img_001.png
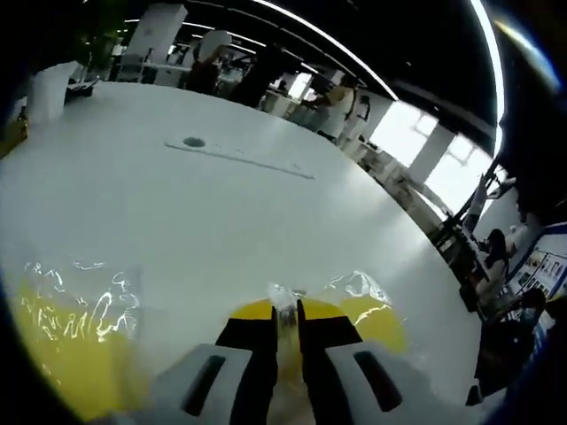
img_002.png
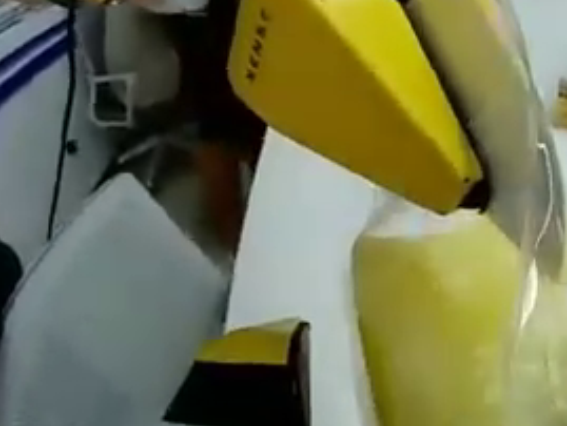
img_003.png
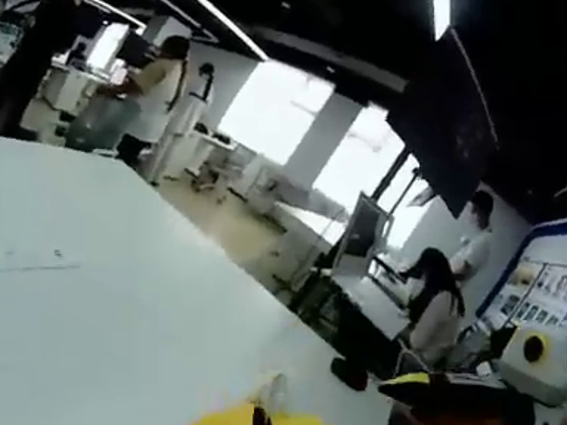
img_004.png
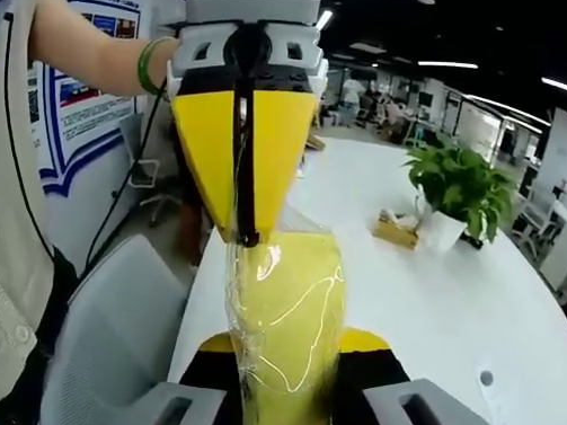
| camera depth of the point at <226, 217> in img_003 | 163.5 inches. |
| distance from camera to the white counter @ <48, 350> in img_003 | 10.1 inches. |
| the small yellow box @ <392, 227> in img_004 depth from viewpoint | 24.4 inches. |
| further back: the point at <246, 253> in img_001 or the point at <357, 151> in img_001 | The point at <357, 151> in img_001. |
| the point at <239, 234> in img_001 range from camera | 7.1 inches. |
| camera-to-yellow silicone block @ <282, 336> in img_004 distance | 2.7 inches. |
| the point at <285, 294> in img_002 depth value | 18.3 inches. |
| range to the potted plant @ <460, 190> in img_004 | 18.5 inches. |
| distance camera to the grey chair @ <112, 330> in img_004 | 10.6 inches. |
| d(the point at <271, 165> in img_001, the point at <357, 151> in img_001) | 174.7 inches. |
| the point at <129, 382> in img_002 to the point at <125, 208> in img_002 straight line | 6.2 inches. |
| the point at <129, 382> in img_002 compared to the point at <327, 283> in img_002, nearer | The point at <129, 382> in img_002. |
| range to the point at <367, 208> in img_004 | 31.6 inches. |
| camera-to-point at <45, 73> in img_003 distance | 73.2 inches. |
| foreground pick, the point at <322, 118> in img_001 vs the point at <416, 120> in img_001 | The point at <322, 118> in img_001. |
